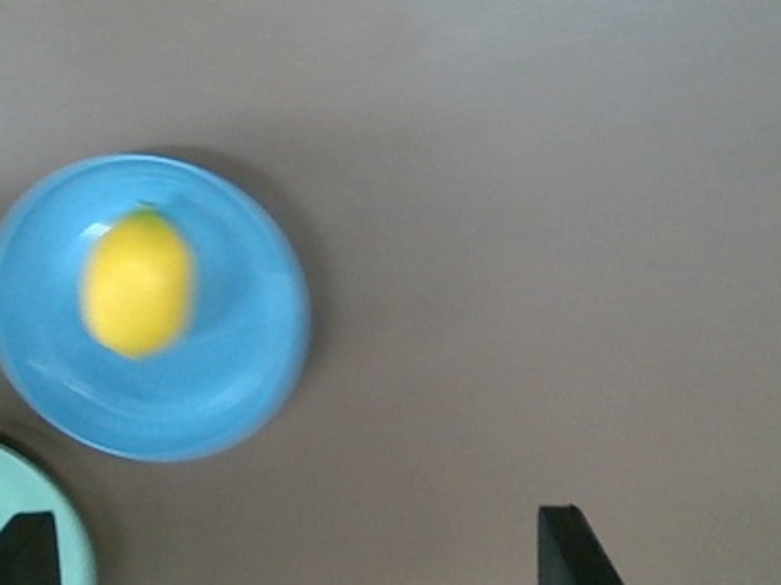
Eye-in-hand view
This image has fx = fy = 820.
- Does the blue plate at (188, 400) lie on the left-hand or right-hand side of the gripper?
Options: left | right
- left
- Which side of the fingers is the lemon at (135, 293) on, and how far over?
Options: 0.111 meters to the left | 0.111 meters to the right
- 0.111 meters to the left
- How much more must the gripper move forward for its fingers to be level with the blue plate at (188, 400)?
Options: 0.557 meters | 0.866 meters | 0.359 meters
- 0.359 meters
- Find the depth of the lemon at (135, 293).
Options: 0.831 meters | 0.463 meters | 1.490 meters | 0.258 meters
- 0.463 meters
